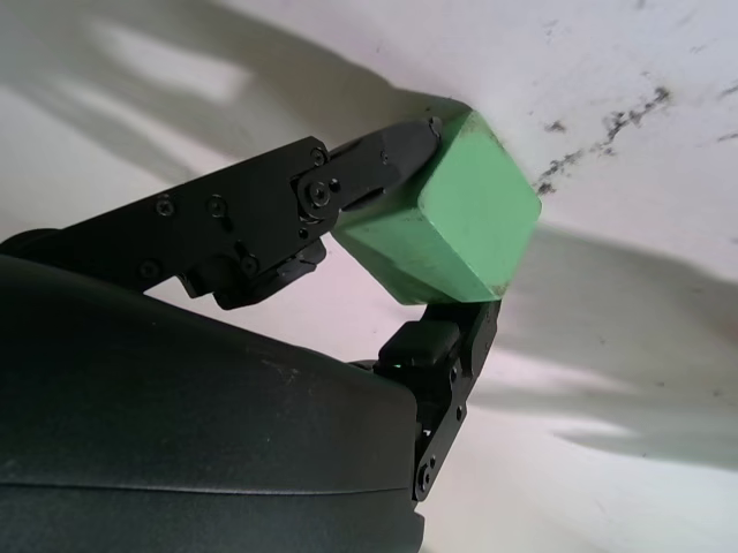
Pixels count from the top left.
<question>Work out how far the spot at pixel [260, 24] is from the spot at pixel [607, 398]. Give it in centimeters. A rough figure will do.</question>
<answer>roughly 29cm</answer>
<question>Give me the depth of the spot at pixel [529, 78]. Give it in centimeters. A rough figure will do.</question>
<answer>Its depth is about 14cm.</answer>
<question>So how far is the spot at pixel [652, 81] from the spot at pixel [554, 357]? Give it in centimeters. A rough figure will do.</question>
<answer>Around 19cm, point to point.</answer>
